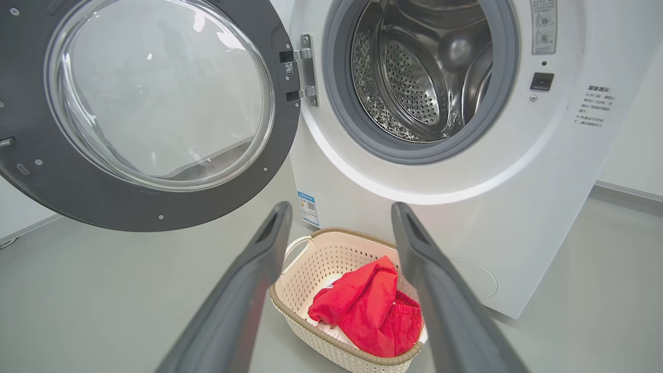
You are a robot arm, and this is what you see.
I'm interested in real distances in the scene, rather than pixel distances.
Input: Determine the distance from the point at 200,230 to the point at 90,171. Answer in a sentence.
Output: Taking depth into account, the point at 200,230 and the point at 90,171 are 0.510 m apart.
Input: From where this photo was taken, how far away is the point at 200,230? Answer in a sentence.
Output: Relative to the camera, the point at 200,230 sits at a depth of 0.798 m.
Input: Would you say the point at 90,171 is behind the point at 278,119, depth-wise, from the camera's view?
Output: no
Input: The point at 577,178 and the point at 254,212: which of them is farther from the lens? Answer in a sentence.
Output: As for the point at 577,178 and the point at 254,212, the farther away is the point at 254,212.
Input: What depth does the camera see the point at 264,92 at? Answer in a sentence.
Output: Measured from the camera, the point at 264,92 is 0.436 m away.
